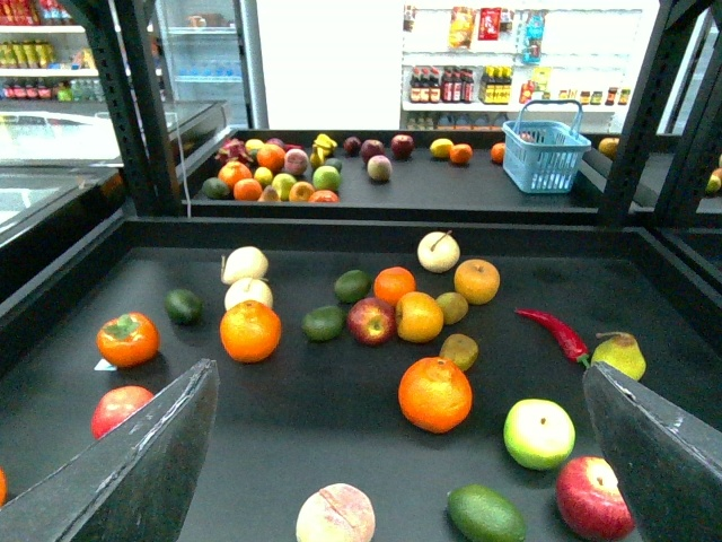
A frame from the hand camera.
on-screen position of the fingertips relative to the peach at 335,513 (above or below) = above
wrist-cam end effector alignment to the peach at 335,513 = 1.3 in to the left and 14.1 in down
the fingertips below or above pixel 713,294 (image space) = below
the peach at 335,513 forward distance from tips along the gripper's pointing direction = 7.6 in
